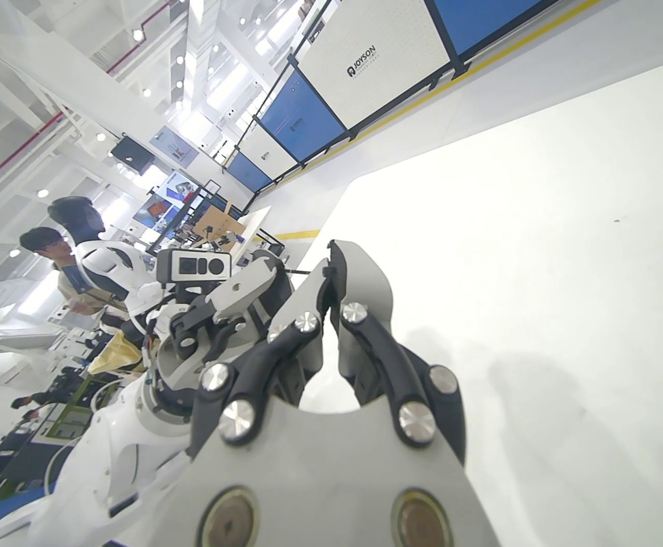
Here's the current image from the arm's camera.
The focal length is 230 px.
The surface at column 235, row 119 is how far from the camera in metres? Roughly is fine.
5.0 meters
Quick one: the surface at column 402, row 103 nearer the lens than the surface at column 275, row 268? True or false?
false
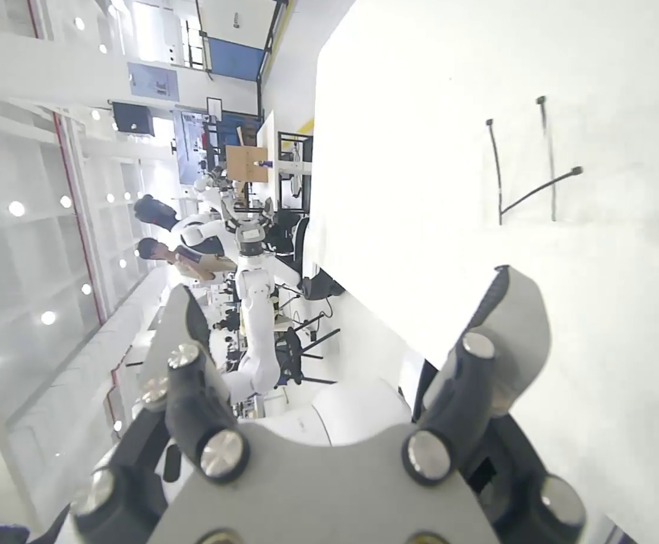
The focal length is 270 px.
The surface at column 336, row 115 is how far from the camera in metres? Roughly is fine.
0.7 meters
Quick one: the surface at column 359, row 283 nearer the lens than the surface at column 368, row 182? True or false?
false
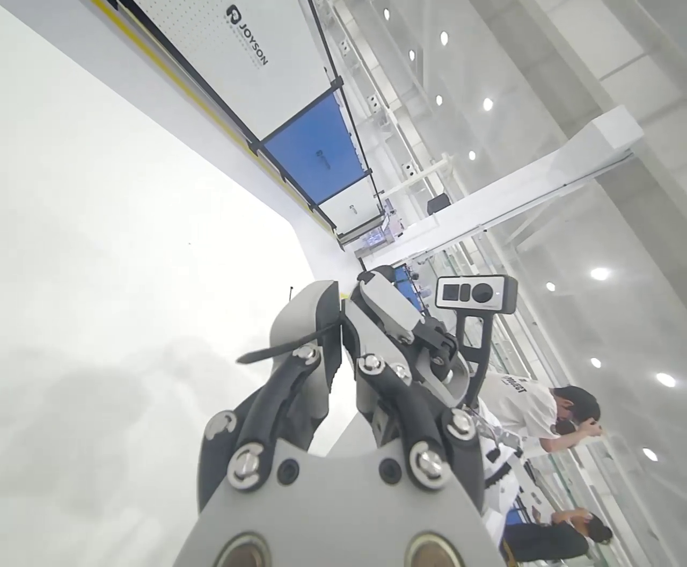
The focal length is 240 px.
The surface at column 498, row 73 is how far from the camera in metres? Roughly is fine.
3.1 meters
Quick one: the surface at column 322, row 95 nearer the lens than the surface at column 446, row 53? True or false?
true
